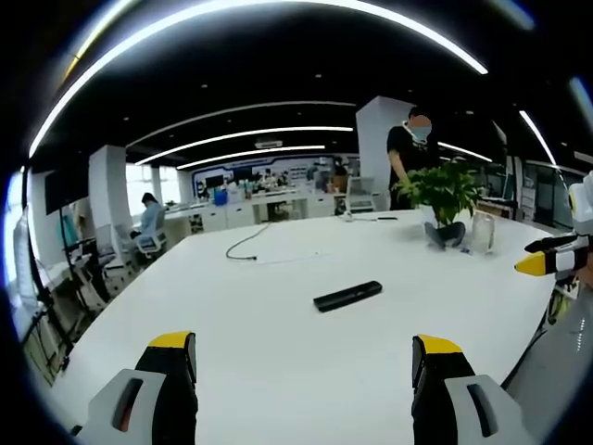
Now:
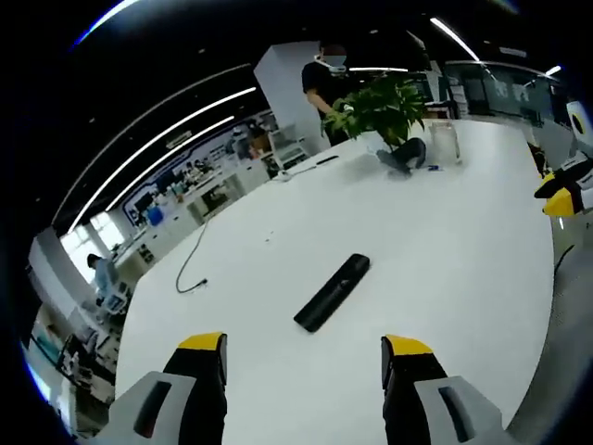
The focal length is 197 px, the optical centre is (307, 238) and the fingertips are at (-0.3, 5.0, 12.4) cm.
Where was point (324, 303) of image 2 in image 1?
[338, 299]
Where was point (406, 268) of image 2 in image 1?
[406, 301]
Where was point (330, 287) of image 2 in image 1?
[347, 292]
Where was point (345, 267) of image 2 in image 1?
[363, 285]
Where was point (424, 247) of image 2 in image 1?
[426, 295]
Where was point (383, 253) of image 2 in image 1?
[396, 288]
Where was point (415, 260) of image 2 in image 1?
[415, 299]
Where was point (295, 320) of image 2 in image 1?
[313, 300]
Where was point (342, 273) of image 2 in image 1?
[359, 288]
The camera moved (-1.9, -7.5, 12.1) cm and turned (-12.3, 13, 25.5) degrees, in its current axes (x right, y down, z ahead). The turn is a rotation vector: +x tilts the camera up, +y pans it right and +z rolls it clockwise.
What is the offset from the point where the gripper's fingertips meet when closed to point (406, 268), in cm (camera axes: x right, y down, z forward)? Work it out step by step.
In image 1: (406, 301)
Lens distortion: significant, but it mostly cancels in the depth
Without the rotation = (406, 301) rotated by (12.3, -13, -25.5) degrees = (361, 221)
Disparity in y = 221 - 268 = -47 px
Pixels from centre = 221 - 238 = -17 px
Depth = (focal length · move down - pixels from centre · move ahead) / disparity = (197 · (-7.5) - (-17) · 12.1) / (-47) = (-1477.5 - (-205.7)) / (-47) = -1271.8 / (-47) = 27.1 cm
Right of the camera ≈ 15.2 cm
Down from the camera ≈ 4.5 cm
Offset = (right, down, depth) - fingertips = (15.2, 4.5, 27.1) - (-0.3, 5.0, 12.4) = (15.5, -0.5, 14.7) cm
Between the fingers? no
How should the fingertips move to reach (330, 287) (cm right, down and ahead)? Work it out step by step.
In image 1: (347, 292)
Lens distortion: small
Without the rotation = (347, 292) rotated by (12.3, -13, -25.5) degrees = (312, 237)
Disparity in y = 237 - 287 = -50 px
Pixels from centre = 237 - 238 = -1 px
Depth = (focal length · move down - pixels from centre · move ahead) / disparity = (197 · (-7.5) - (-1) · 12.1) / (-50) = (-1477.5 - (-12.1)) / (-50) = -1465.4 / (-50) = 29.3 cm
Right of the camera ≈ 3.6 cm
Down from the camera ≈ 7.5 cm
Offset = (right, down, depth) - fingertips = (3.6, 7.5, 29.3) - (-0.3, 5.0, 12.4) = (3.9, 2.5, 16.9) cm
Between the fingers? no
